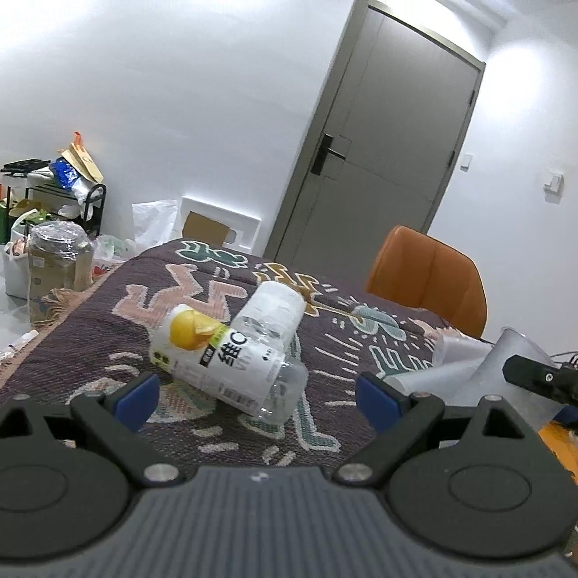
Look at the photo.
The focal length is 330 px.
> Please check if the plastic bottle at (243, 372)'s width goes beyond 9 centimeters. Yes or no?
no
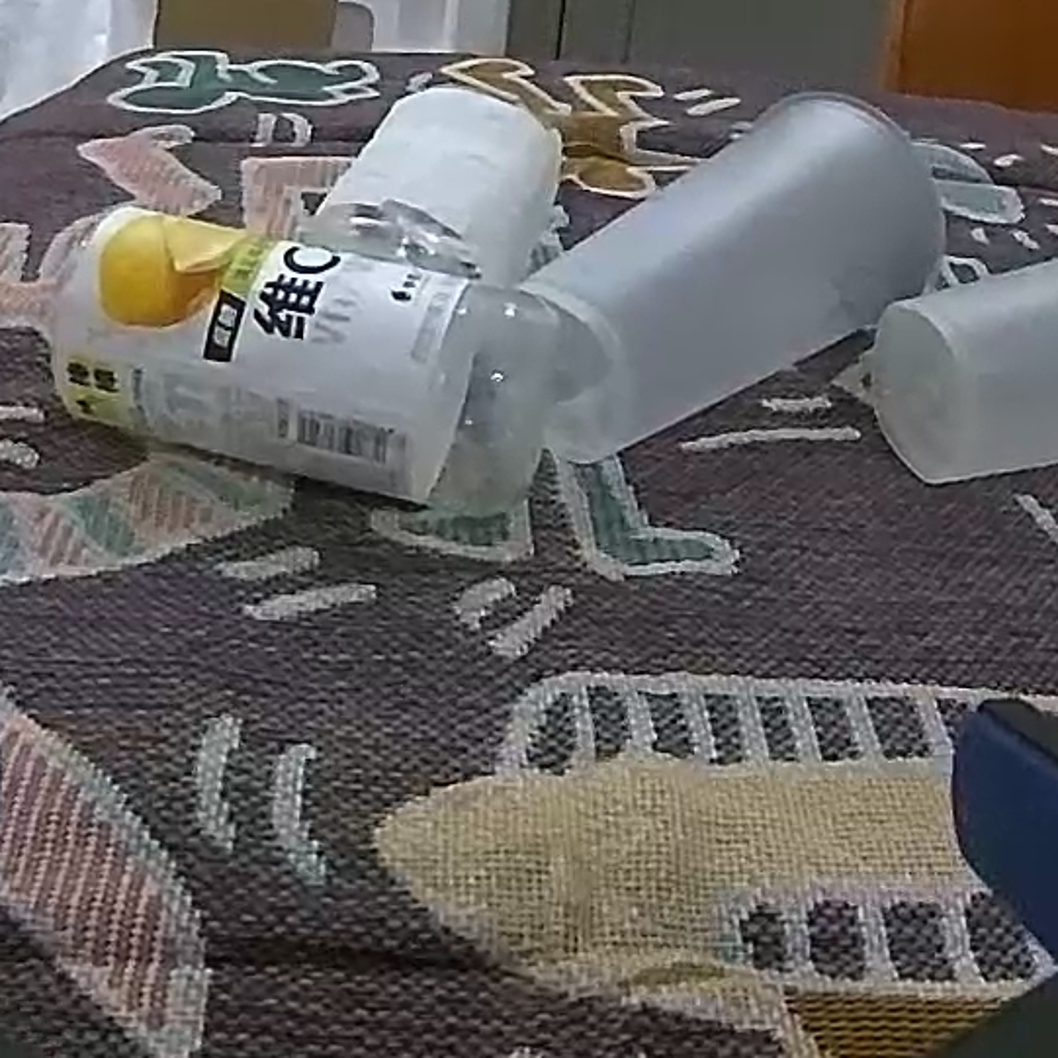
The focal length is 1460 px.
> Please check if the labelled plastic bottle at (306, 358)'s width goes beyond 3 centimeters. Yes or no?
yes
